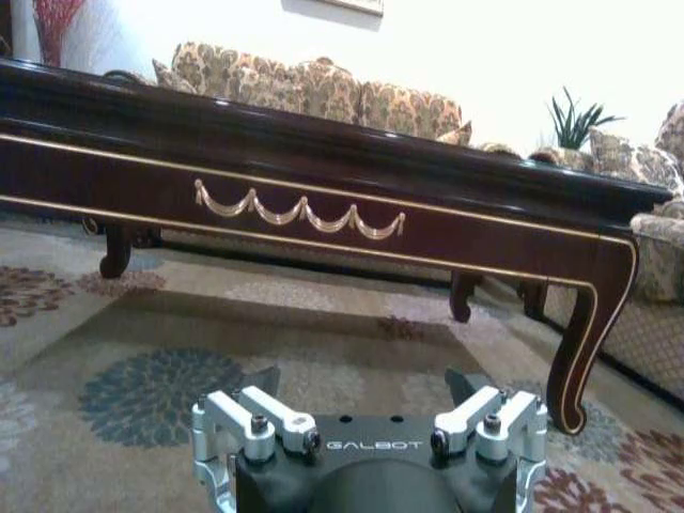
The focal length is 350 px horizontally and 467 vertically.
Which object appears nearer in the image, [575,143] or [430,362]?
[430,362]

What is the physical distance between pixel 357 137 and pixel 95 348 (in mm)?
805

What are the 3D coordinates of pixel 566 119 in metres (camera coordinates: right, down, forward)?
(1.674, -0.813, 2.638)

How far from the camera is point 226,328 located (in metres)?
1.136

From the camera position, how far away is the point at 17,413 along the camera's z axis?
676 mm

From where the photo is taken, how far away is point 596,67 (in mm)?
2806

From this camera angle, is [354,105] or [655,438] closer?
[655,438]

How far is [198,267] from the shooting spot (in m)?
1.660

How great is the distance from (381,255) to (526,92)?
263.5cm

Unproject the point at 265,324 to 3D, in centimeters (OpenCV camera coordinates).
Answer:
(-28.7, 16.6, 121.6)

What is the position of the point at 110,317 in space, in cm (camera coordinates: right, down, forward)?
(-74.5, 13.4, 107.8)

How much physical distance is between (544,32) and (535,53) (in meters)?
0.133

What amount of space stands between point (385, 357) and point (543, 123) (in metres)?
2.509

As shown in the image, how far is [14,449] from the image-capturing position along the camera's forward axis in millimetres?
603

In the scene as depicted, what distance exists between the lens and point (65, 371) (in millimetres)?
812

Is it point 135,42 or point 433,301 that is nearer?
point 433,301

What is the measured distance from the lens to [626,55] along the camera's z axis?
2.806 meters

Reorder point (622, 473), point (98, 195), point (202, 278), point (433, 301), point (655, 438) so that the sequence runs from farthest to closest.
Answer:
point (433, 301)
point (202, 278)
point (655, 438)
point (622, 473)
point (98, 195)

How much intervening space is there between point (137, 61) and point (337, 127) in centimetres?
243.4

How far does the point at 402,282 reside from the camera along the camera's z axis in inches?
78.74

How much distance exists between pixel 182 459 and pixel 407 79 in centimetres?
255.6

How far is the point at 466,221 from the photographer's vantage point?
0.788m

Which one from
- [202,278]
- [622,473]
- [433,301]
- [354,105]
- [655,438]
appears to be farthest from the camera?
[354,105]
